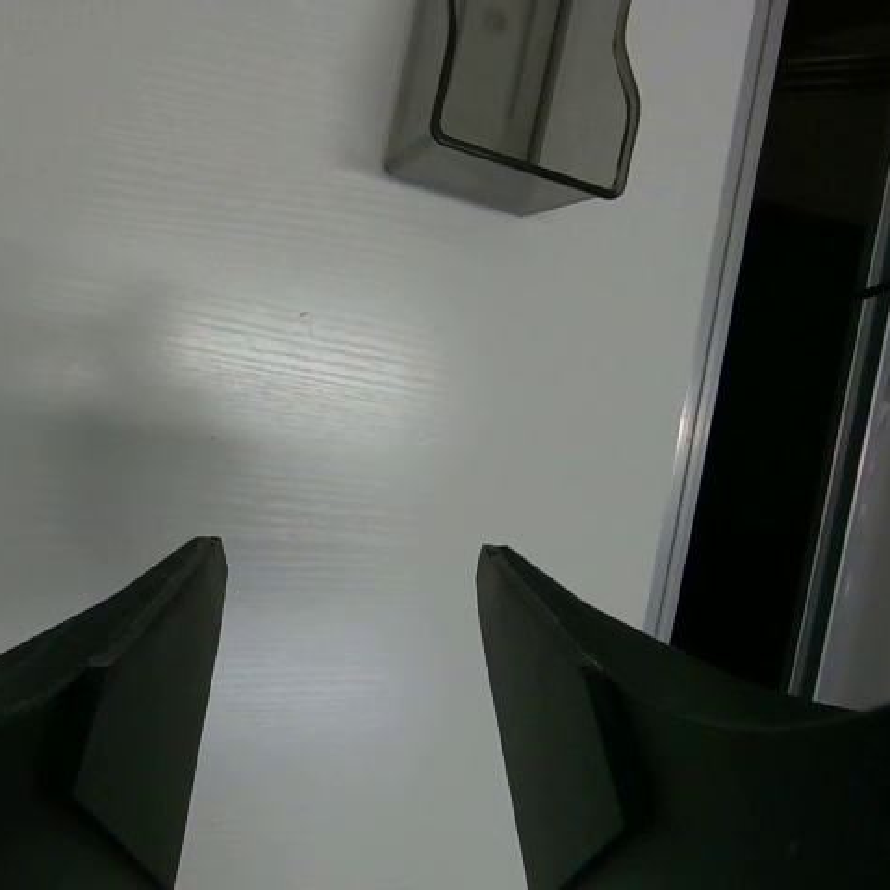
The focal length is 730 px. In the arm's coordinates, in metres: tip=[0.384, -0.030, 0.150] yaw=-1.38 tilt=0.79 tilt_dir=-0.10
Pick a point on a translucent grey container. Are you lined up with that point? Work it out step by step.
Translucent grey container: pixel (512, 112)
Spot straight below the gripper: (238, 466)
Offset right in the image ≈ 0.123 m
Offset up in the image ≈ 0.153 m
Image right, in the arm's axes = (cos(yaw), sin(yaw)) = (cos(-1.38), sin(-1.38)) = (0.190, -0.982)
Image up, in the arm's axes = (-sin(yaw), cos(yaw)) = (0.982, 0.190)
Move = offset right · image right + offset up · image up = 0.123 · (0.190, -0.982) + 0.153 · (0.982, 0.190) = (0.174, -0.092) m
Goal = tip + move = (0.384, -0.030) + (0.174, -0.092) = (0.558, -0.122) m
Length of the move = √(0.174² + (-0.092)²) = 0.197 m
Lined up (within 0.02 m)? 0.197 ≥ 0.02, so no
